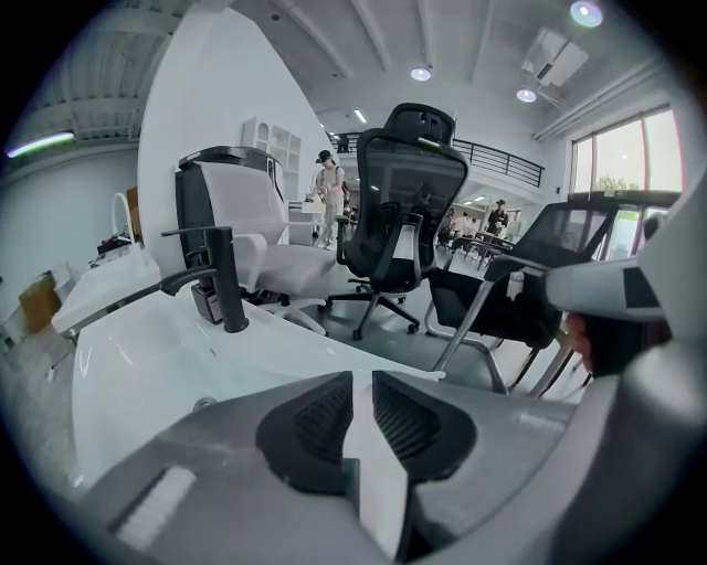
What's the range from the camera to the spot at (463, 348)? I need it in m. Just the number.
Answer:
0.901
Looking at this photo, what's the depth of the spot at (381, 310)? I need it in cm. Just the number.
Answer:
118.3
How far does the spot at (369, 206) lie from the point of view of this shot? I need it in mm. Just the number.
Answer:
690
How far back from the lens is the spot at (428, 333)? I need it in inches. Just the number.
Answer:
39.4
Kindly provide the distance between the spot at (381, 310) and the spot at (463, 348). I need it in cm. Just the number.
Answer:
59.9
